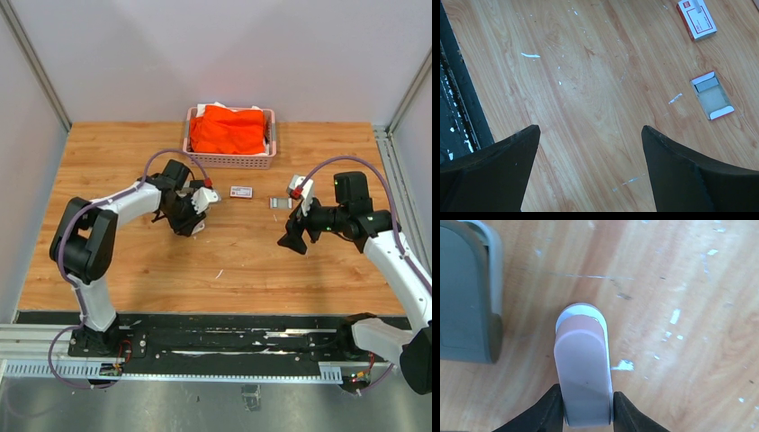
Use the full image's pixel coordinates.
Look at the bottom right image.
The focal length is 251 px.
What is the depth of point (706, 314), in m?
0.14
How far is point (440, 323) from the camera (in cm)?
10.5
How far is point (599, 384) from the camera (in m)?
0.11
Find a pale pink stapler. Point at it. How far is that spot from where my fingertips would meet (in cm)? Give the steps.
Where the fingertips would meet: pixel (589, 393), depth ≈ 14.9 cm
Pale pink stapler: pixel (582, 363), depth ≈ 10.4 cm
Forward = object depth − fingertip depth = 10.4 − 14.9 = -4.5 cm
Right of the fingertips ≈ -0.2 cm
Down from the fingertips ≈ -1.8 cm
Straight-line distance = √(forward² + right² + down²) = √((-4.5)² + (-0.2)² + (-1.8)²) = 4.9 cm
